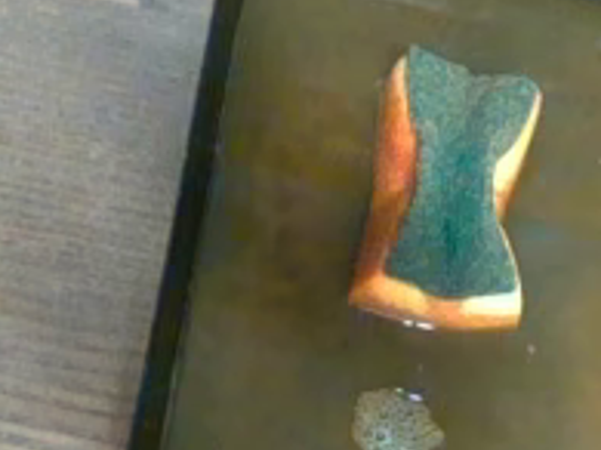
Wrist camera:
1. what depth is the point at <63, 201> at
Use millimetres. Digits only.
342
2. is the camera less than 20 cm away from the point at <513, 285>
nope
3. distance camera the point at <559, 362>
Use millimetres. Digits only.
337
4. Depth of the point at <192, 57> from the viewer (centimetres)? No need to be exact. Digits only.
37
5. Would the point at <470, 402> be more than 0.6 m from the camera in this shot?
nope
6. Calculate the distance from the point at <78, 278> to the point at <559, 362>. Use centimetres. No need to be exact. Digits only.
16
